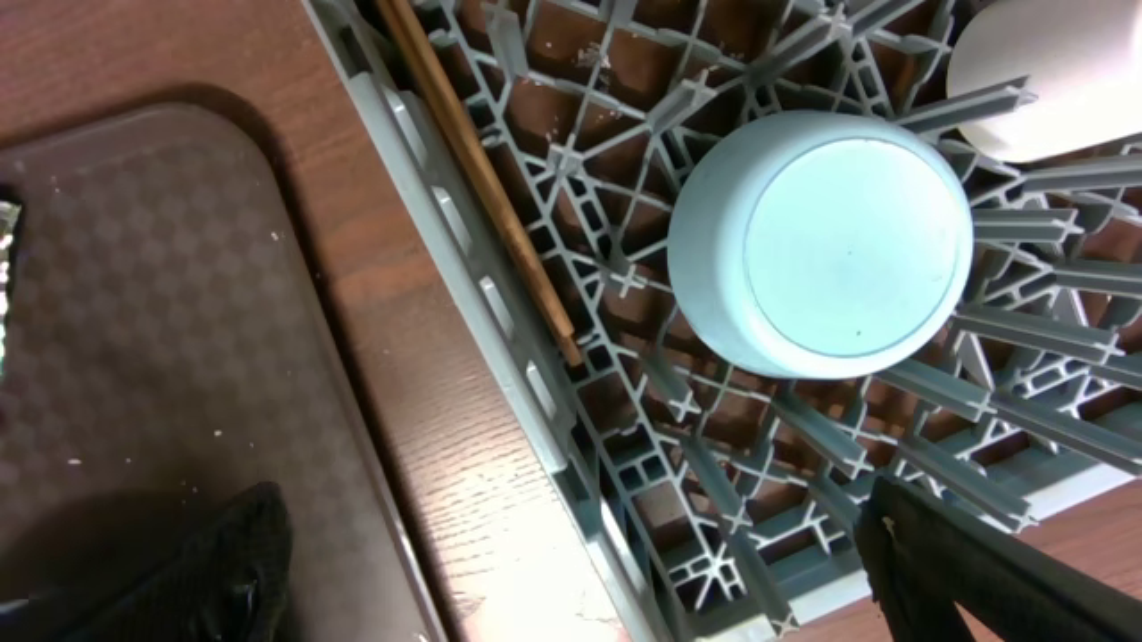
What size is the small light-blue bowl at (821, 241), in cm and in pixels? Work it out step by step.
Actual size ≈ 10.0 cm
Edge pixels: (819, 113), (819, 378)
Apparent size = 378 - 113 = 265 px
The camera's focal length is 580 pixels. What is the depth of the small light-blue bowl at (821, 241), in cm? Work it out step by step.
Distance from the camera = focal length × actual size / apparent size = 580 × 10.0 / 265 = 21.9 cm
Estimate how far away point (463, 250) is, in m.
0.22
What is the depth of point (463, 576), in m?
0.34
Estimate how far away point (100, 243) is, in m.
0.30
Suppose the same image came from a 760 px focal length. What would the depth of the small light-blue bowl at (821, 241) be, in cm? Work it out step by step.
Distance from the camera = focal length × actual size / apparent size = 760 × 10.0 / 265 = 28.7 cm
